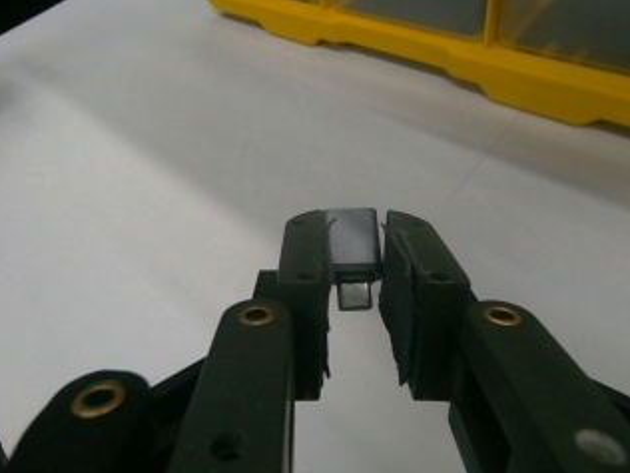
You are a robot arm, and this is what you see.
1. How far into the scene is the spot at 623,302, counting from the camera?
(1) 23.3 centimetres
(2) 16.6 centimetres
2
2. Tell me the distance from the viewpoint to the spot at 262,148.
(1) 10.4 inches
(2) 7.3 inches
1
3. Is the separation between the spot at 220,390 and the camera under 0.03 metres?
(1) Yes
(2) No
2
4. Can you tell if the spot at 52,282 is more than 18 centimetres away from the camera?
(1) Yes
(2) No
1
